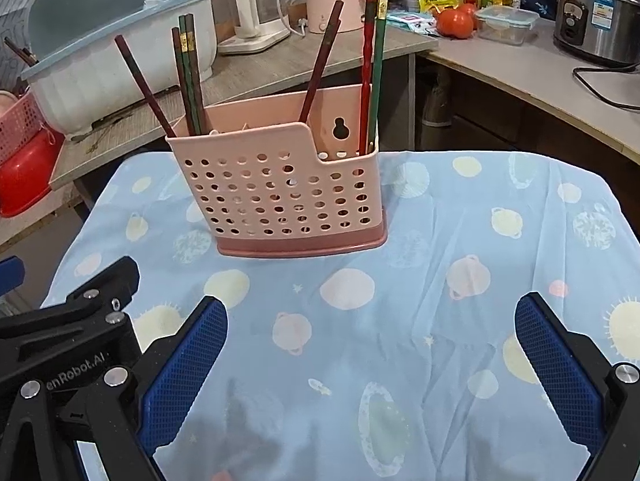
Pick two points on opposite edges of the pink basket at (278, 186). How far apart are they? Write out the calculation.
True span ≈ 16.0 cm
Edges: (265, 97), (288, 257)
Apparent span = sqrt((288 - 265)^2 + (257 - 97)^2) = 162 px
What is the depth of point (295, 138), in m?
0.271
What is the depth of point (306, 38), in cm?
77.3
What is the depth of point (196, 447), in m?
0.206
